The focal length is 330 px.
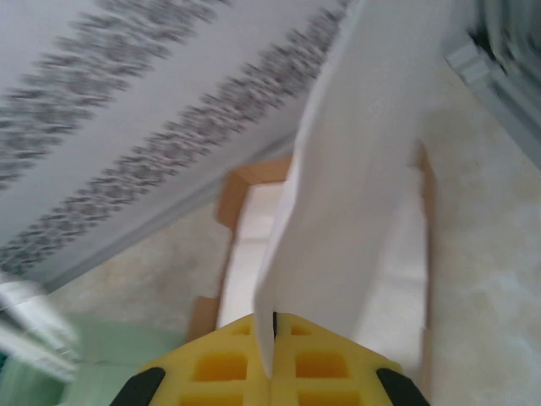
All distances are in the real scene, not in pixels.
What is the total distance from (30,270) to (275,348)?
27.51 inches

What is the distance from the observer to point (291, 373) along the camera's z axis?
0.204ft

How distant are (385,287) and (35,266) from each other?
618mm

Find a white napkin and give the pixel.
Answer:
[355, 168]

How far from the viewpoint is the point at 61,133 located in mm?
389

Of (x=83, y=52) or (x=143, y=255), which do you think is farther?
(x=143, y=255)

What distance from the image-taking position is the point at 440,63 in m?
0.36

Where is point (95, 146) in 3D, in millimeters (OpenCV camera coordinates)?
(-219, -75, 414)

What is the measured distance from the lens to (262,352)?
2.71 inches

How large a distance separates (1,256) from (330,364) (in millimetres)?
677

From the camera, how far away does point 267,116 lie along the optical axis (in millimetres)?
423

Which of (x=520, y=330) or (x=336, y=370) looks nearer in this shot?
(x=336, y=370)

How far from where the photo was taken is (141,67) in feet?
1.13

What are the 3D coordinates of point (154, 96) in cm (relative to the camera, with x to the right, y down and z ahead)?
(-13.1, -12.5, 37.3)

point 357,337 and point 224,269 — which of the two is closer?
point 357,337

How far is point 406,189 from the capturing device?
300 mm

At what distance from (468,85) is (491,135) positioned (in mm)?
72

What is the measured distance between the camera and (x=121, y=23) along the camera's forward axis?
307 mm
